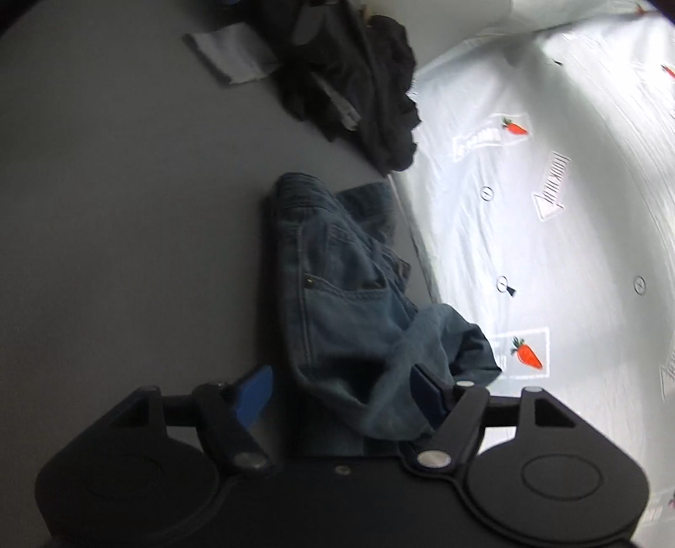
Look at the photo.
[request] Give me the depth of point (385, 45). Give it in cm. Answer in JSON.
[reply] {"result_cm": 44.5}
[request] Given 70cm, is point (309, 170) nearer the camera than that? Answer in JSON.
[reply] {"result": true}
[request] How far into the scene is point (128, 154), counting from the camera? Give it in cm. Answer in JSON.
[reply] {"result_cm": 15.0}
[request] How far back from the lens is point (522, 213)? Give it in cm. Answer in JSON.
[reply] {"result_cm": 52.9}
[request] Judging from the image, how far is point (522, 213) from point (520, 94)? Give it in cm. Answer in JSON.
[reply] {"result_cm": 31.8}
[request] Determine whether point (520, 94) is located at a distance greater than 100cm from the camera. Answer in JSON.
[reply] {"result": false}
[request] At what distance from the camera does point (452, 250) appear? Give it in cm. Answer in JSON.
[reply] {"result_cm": 63.3}
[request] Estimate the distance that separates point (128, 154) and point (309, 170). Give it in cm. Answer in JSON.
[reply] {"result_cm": 22.1}
